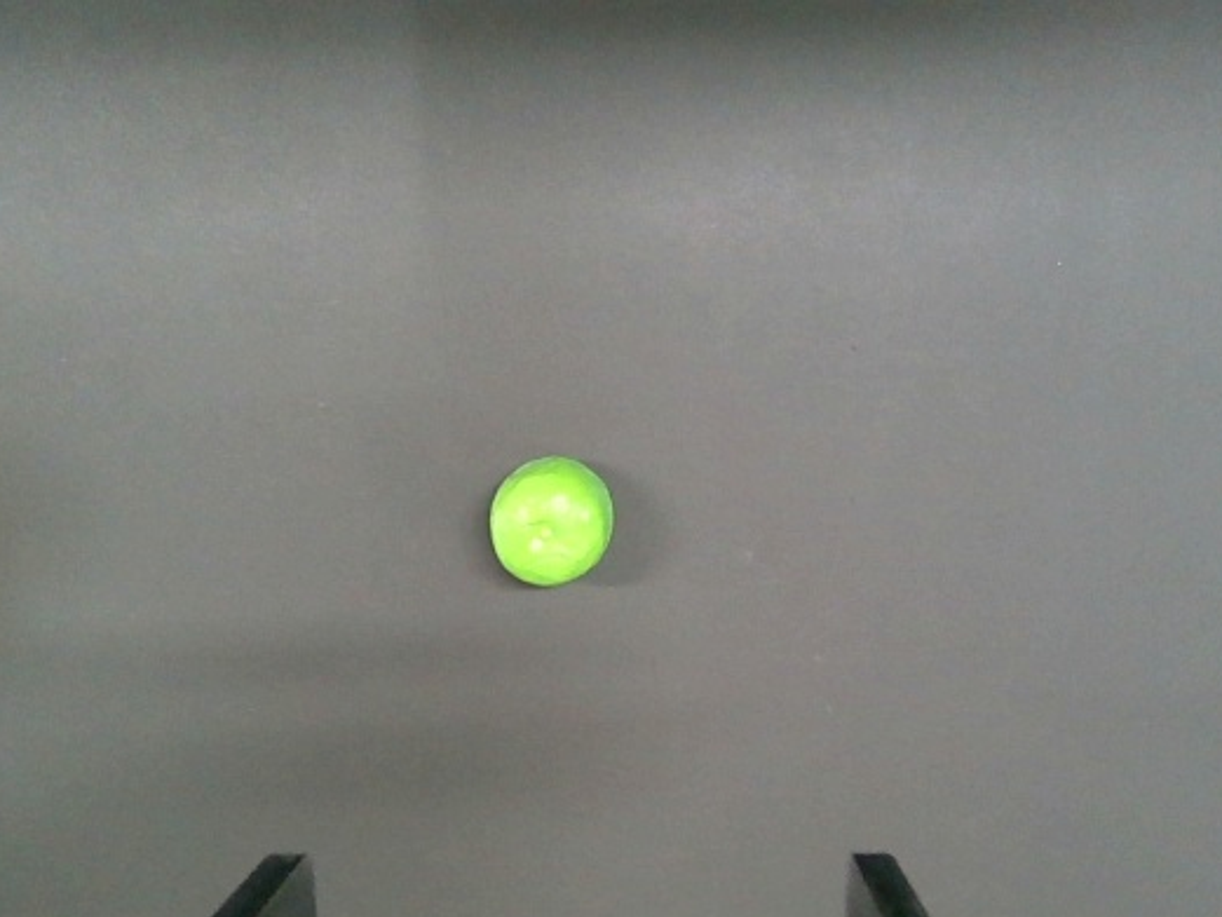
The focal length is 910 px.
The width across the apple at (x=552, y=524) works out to 74 millimetres.
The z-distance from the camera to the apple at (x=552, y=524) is 527 millimetres.
